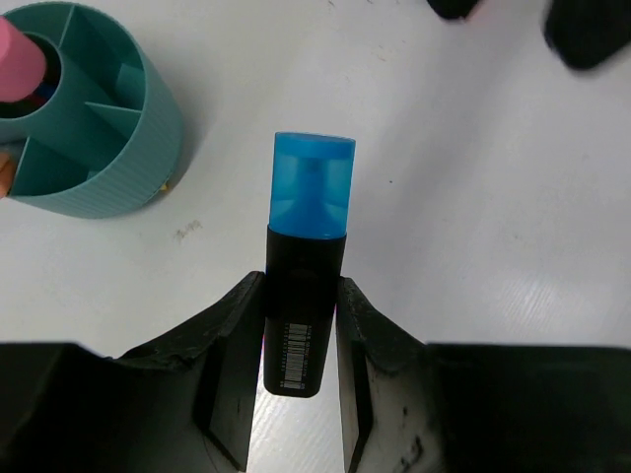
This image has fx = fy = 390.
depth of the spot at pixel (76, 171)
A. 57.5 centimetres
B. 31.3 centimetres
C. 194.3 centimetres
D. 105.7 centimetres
B.
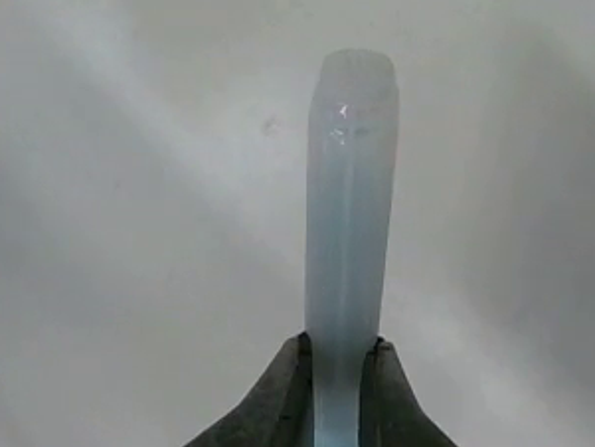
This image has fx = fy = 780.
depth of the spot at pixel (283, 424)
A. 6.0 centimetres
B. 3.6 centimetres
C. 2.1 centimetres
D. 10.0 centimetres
D.
